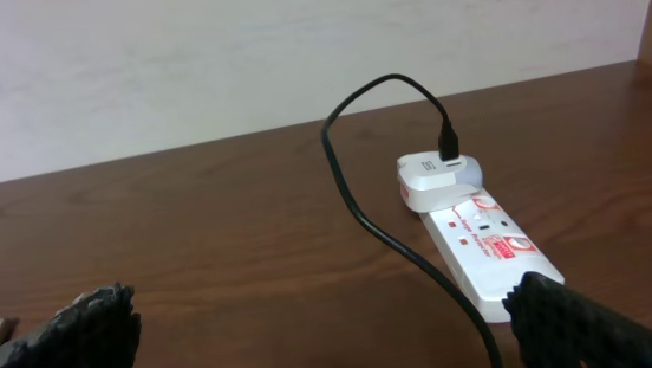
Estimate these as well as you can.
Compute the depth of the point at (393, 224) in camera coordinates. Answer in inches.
15 inches.

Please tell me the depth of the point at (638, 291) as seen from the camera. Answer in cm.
28 centimetres.

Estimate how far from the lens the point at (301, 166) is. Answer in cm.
50 centimetres.

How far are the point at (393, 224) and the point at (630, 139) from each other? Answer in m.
0.30 metres.

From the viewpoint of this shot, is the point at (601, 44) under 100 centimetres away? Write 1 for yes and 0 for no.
1

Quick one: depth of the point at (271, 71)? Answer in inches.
22 inches.

